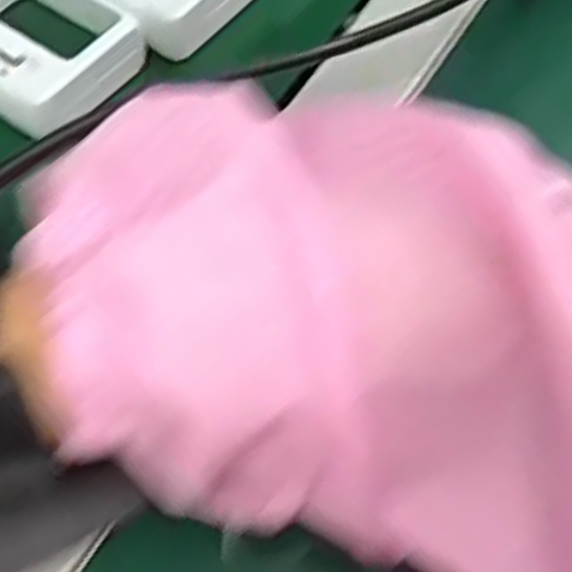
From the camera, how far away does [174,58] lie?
1.336 ft

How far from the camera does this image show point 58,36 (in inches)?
17.25

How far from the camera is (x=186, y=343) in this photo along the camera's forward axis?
236 mm

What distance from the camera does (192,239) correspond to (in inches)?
9.22

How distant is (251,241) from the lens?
0.239 meters

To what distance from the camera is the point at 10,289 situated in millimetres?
247

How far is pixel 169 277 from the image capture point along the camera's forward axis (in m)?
0.233

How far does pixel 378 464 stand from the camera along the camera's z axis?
0.258 m
